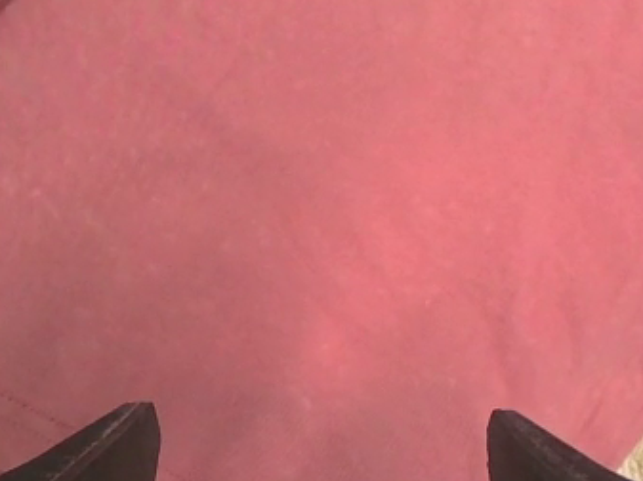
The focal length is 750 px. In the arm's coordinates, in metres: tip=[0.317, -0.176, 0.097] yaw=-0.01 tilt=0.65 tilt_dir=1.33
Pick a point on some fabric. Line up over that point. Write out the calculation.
Fabric: pixel (258, 153)
Spot straight below the gripper: (279, 333)
Error right in the image ≈ -0.006 m
Error up in the image ≈ 0.052 m
Image right, in the arm's axes = (cos(yaw), sin(yaw)) = (cos(-0.01), sin(-0.01)) = (1.000, -0.010)
Image up, in the arm's axes = (-sin(yaw), cos(yaw)) = (0.010, 1.000)
Move = error right × image right + error up × image up = -0.006 × (1.000, -0.010) + 0.052 × (0.010, 1.000) = (-0.005, 0.052) m
Goal = tip + move = (0.317, -0.176) + (-0.005, 0.052) = (0.312, -0.124) m
Length of the move = √((-0.005)² + 0.052²) = 0.052 m
Lined up before moving (within 0.02 m)? 0.052 ≥ 0.02, so no
